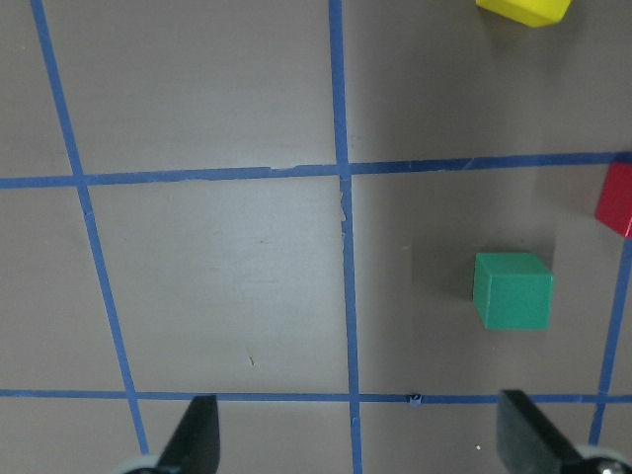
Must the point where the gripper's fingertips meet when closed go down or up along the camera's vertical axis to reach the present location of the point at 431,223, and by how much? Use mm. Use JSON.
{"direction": "up", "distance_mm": 71}

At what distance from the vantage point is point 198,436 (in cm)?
12.3

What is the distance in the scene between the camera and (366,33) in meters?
0.353

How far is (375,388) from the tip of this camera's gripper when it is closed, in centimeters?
32.3

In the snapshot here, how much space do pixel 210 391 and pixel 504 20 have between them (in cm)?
43.6

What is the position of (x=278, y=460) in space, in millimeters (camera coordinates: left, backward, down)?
(44, -510, 247)

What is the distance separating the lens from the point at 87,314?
1.530ft

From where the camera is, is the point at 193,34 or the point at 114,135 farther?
the point at 114,135

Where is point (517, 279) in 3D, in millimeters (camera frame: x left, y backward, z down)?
(-156, -358, 32)

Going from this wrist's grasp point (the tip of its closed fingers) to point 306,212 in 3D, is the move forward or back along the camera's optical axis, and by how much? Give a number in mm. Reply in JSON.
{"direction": "forward", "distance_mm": 247}

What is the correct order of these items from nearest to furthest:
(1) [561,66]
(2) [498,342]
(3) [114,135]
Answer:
(1) [561,66] → (3) [114,135] → (2) [498,342]

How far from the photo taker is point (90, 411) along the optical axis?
1.677ft

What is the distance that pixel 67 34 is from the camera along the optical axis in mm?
373

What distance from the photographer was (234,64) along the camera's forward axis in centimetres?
37.0

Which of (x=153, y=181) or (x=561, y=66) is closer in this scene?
(x=561, y=66)

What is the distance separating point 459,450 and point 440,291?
0.620ft

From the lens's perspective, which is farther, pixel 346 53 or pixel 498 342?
pixel 498 342

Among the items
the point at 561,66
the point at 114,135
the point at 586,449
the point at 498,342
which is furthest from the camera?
the point at 586,449

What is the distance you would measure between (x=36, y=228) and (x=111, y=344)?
137 millimetres

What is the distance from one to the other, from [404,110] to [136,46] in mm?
223

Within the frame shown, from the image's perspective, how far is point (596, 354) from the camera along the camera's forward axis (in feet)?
1.406

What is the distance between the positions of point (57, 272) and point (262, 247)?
209 millimetres

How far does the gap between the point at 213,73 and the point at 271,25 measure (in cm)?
6.0

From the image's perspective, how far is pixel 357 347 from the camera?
451 millimetres

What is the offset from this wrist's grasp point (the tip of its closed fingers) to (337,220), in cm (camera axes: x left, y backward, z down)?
(-0.4, -24.7, -7.4)

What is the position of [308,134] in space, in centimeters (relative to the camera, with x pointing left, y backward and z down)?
(0.8, -38.3, -8.7)

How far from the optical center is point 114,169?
410 mm
